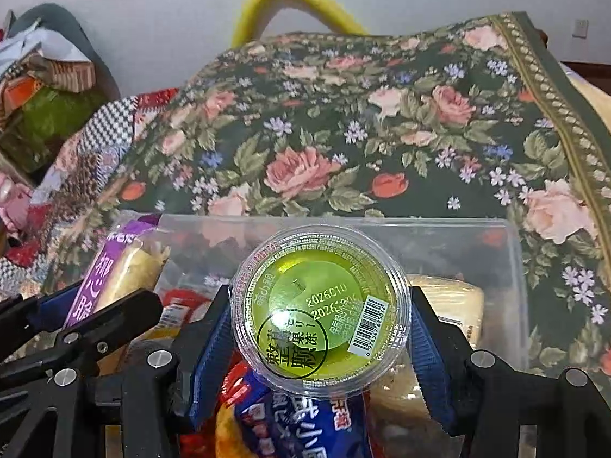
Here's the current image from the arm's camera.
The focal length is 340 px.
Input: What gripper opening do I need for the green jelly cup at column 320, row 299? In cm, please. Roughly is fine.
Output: 6
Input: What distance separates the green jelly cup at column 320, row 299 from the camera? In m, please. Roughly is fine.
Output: 0.10
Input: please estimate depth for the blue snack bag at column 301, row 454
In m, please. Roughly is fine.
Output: 0.11
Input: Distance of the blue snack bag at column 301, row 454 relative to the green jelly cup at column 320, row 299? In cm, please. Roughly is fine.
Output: 8
